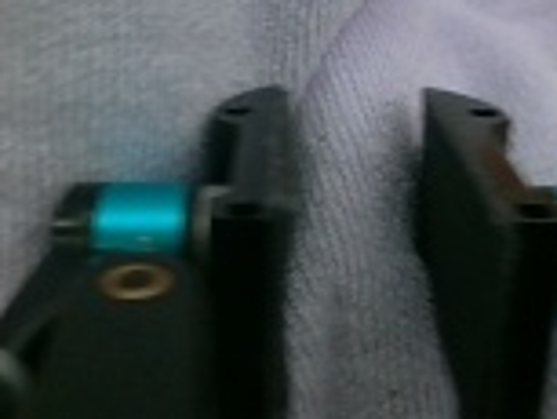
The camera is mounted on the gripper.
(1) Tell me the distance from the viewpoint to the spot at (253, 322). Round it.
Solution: 8cm.
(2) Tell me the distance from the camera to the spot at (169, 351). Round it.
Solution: 6cm.
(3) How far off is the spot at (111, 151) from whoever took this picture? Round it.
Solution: 9cm.
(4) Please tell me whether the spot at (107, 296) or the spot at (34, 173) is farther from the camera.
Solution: The spot at (34, 173).
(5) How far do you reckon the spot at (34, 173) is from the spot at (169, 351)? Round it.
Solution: 4cm.
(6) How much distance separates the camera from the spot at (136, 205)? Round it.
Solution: 8cm.
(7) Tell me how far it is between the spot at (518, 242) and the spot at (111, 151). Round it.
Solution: 5cm.
